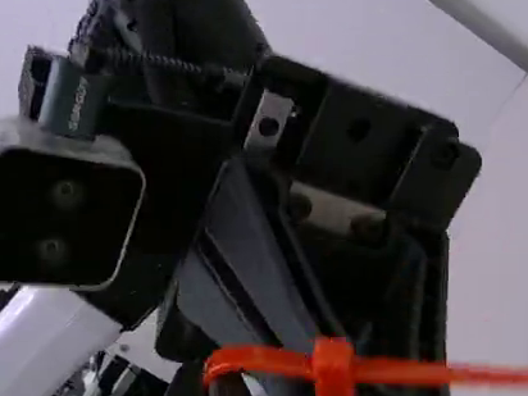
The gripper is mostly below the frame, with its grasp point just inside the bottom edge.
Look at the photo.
### distance from camera to the strap seen at (260, 364)? [centimetres] Roughly is fine.
9

### How much lateral travel brings the tool tip in line with the strap seen at (260, 364)? [centimetres] Roughly is fine. Count right as positive.
1

